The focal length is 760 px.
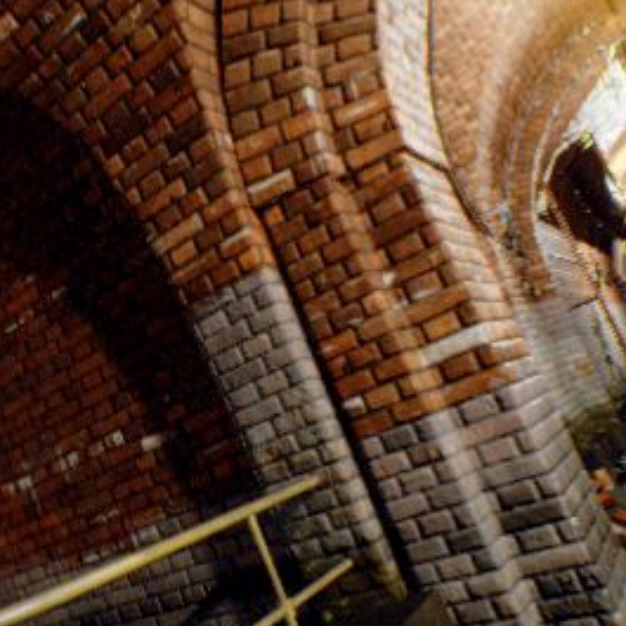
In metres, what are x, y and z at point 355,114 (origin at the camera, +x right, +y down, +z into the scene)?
(0.14, -0.86, 3.53)

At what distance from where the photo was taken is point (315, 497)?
337 centimetres

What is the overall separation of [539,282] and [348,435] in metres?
6.53

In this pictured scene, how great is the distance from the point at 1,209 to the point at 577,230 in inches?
495

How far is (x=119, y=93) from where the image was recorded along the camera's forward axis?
356cm

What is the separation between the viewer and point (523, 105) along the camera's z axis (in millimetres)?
9240

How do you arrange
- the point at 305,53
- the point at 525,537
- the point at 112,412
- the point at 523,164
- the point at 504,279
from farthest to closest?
1. the point at 523,164
2. the point at 504,279
3. the point at 112,412
4. the point at 305,53
5. the point at 525,537

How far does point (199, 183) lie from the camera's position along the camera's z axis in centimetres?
353

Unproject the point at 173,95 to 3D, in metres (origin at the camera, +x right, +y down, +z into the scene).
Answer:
(-0.66, -0.99, 3.50)

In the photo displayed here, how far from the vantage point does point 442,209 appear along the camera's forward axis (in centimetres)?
370

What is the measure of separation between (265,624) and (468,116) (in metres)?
6.36

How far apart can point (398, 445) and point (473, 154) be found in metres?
5.41

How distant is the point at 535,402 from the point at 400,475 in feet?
2.25

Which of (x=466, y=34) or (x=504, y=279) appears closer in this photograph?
(x=466, y=34)

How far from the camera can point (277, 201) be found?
3535mm

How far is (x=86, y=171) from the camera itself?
4107 mm

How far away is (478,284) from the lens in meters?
3.63

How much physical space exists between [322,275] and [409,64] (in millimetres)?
1169

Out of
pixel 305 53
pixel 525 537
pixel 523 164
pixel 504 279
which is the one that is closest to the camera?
pixel 525 537

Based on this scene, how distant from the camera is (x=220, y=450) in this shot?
3.77 meters

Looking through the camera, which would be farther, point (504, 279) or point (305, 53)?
point (504, 279)

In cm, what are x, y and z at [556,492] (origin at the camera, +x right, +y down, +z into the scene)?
(92, 72, 324)
